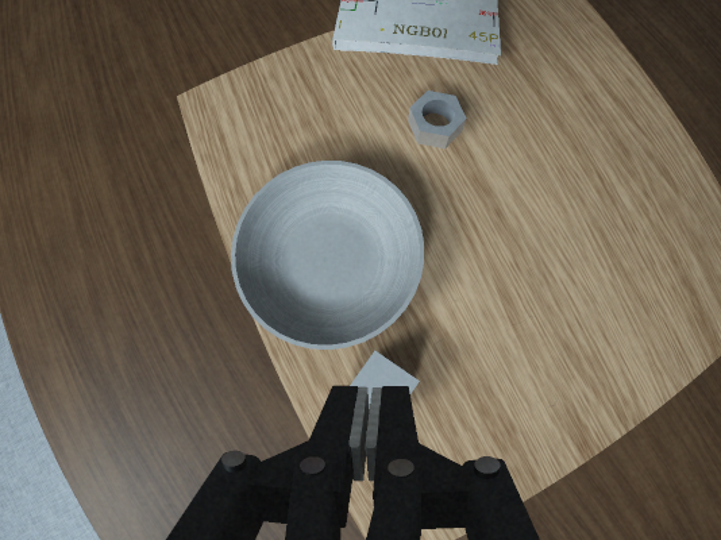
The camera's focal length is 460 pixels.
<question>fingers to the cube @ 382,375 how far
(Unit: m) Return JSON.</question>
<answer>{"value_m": 0.172}</answer>
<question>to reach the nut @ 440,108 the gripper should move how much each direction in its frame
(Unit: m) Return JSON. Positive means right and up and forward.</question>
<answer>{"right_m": 0.034, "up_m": 0.071, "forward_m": 0.281}</answer>
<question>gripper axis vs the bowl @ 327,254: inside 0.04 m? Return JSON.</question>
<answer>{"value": false}</answer>
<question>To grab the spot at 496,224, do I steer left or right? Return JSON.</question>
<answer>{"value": "right"}</answer>
